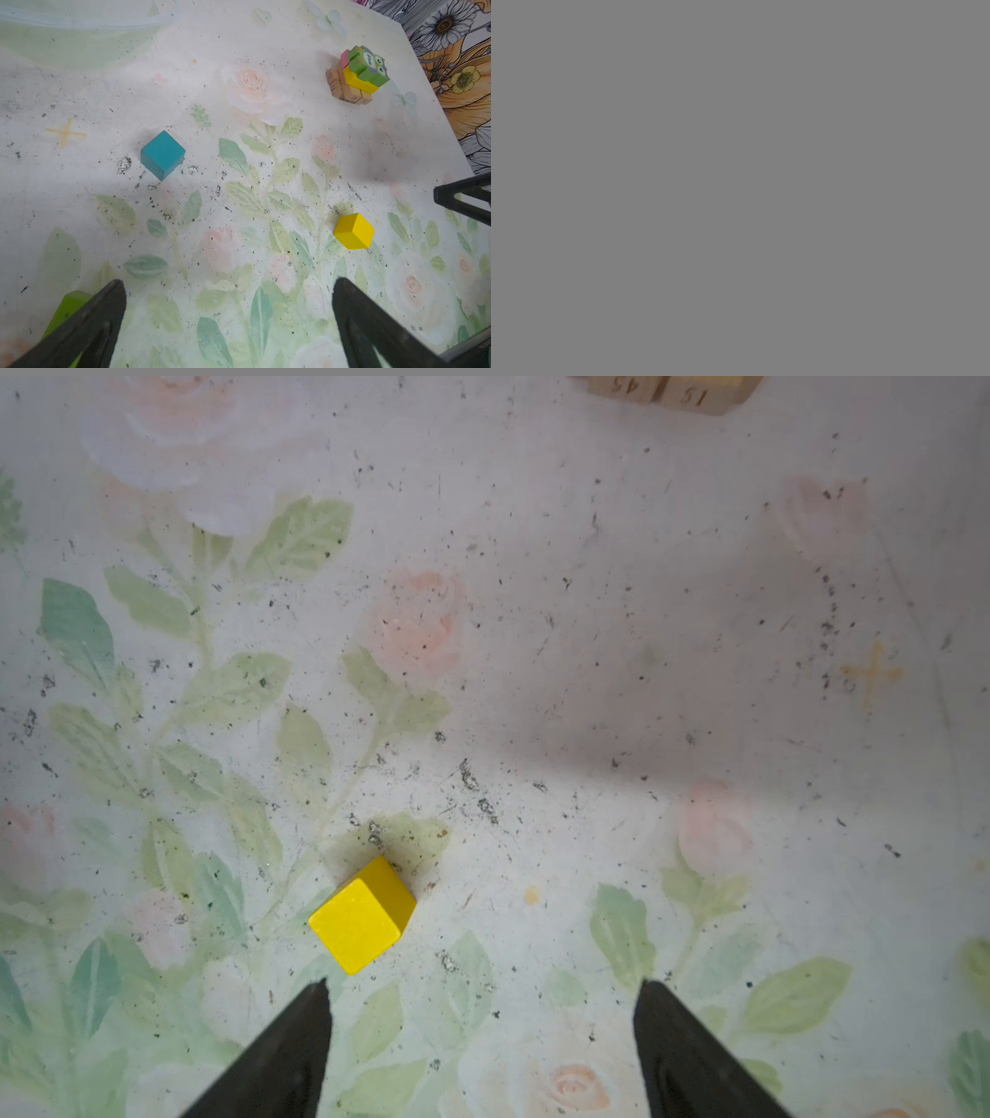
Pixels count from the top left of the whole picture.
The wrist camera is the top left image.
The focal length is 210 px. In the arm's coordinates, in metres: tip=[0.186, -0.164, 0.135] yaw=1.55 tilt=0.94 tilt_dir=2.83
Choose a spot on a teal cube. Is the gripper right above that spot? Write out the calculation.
Teal cube: at (161, 155)
Where the gripper would land: (179, 282)
Error right in the picture ≈ -0.031 m
Error up in the picture ≈ 0.104 m
Picture right, in the arm's axes = (cos(yaw), sin(yaw)) = (cos(1.55), sin(1.55)) = (0.021, 1.000)
Picture up, in the arm's axes = (-sin(yaw), cos(yaw)) = (-1.000, 0.021)
Move = error right × picture right + error up × picture up = -0.031 × (0.021, 1.000) + 0.104 × (-1.000, 0.021) = (-0.105, -0.029) m
Goal = tip + move = (0.186, -0.164) + (-0.105, -0.029) = (0.081, -0.193) m
Length of the move = √((-0.105)² + (-0.029)²) = 0.109 m
Lined up (within 0.02 m)? 0.109 ≥ 0.02, so no
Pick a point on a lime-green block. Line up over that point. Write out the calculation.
Lime-green block: at (66, 308)
Where the gripper would land: (179, 282)
Error right in the picture ≈ -0.079 m
Error up in the picture ≈ -0.013 m
Picture right, in the arm's axes = (cos(yaw), sin(yaw)) = (cos(1.55), sin(1.55)) = (0.021, 1.000)
Picture up, in the arm's axes = (-sin(yaw), cos(yaw)) = (-1.000, 0.021)
Move = error right × picture right + error up × picture up = -0.079 × (0.021, 1.000) + (-0.013) × (-1.000, 0.021) = (0.011, -0.079) m
Goal = tip + move = (0.186, -0.164) + (0.011, -0.079) = (0.197, -0.243) m
Length of the move = √(0.011² + (-0.079)²) = 0.080 m
Lined up to begin with (within 0.02 m)? 0.080 ≥ 0.02, so no
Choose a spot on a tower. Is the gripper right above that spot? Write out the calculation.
Tower: at (356, 75)
Where the gripper would land: (179, 282)
Error right in the picture ≈ 0.260 m
Error up in the picture ≈ 0.289 m
Picture right, in the arm's axes = (cos(yaw), sin(yaw)) = (cos(1.55), sin(1.55)) = (0.021, 1.000)
Picture up, in the arm's axes = (-sin(yaw), cos(yaw)) = (-1.000, 0.021)
Move = error right × picture right + error up × picture up = 0.260 × (0.021, 1.000) + 0.289 × (-1.000, 0.021) = (-0.284, 0.266) m
Goal = tip + move = (0.186, -0.164) + (-0.284, 0.266) = (-0.098, 0.102) m
Length of the move = √((-0.284)² + 0.266²) = 0.389 m
Lined up (within 0.02 m)? 0.389 ≥ 0.02, so no
